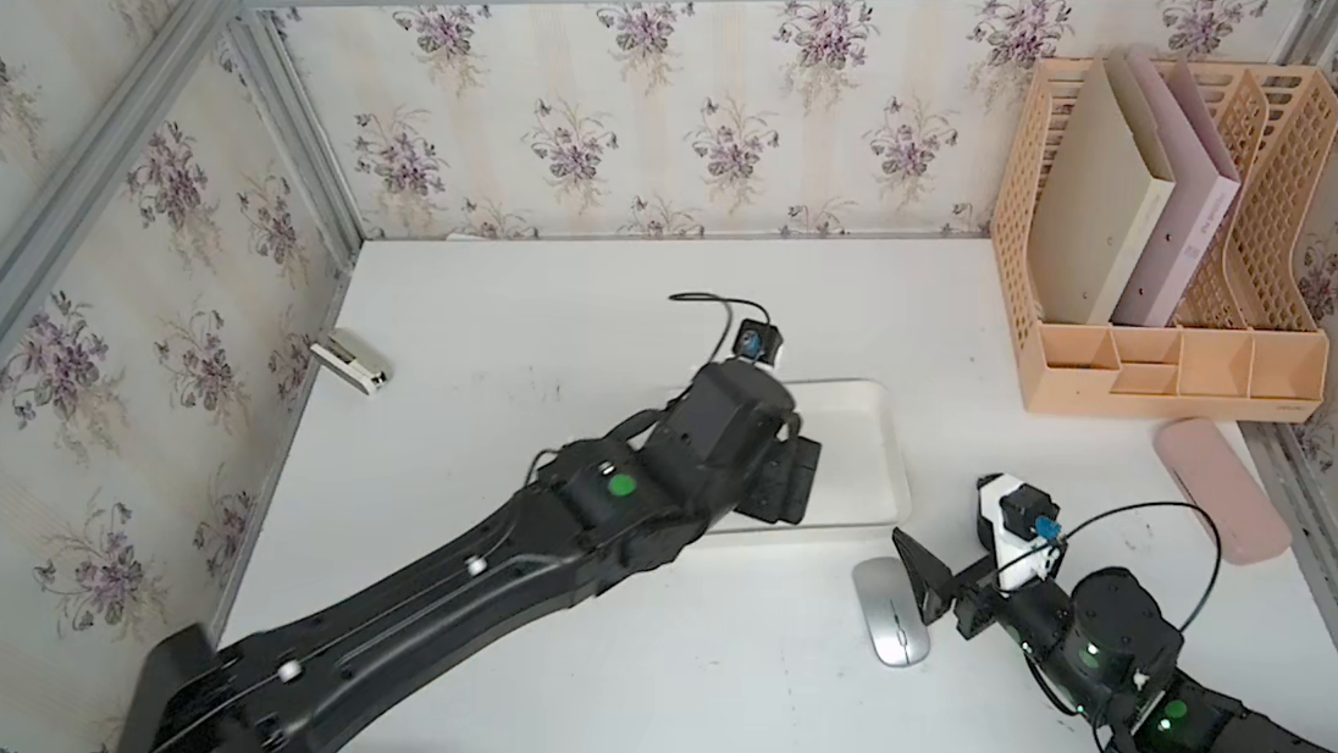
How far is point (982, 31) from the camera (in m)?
1.057
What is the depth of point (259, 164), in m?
1.060
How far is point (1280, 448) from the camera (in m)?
1.068
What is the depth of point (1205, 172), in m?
0.879
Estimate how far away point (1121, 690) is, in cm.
62.8
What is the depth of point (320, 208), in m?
1.183
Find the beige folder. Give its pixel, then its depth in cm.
(1099, 194), 101.8 cm
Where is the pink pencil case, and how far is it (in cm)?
(1206, 464), 98.7 cm
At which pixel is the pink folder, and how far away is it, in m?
(1201, 197), 0.882 m
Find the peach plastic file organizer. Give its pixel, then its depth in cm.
(1245, 338), 101.5 cm
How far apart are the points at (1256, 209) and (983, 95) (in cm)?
38.8
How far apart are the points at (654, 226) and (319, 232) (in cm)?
44.8
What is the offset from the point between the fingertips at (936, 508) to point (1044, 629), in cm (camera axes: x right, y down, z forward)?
6.1, 7.1, -10.4
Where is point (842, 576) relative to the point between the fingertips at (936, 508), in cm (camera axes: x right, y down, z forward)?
-7.0, 9.8, 12.9
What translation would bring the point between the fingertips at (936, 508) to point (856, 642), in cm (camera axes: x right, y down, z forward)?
-6.2, 14.9, 8.4
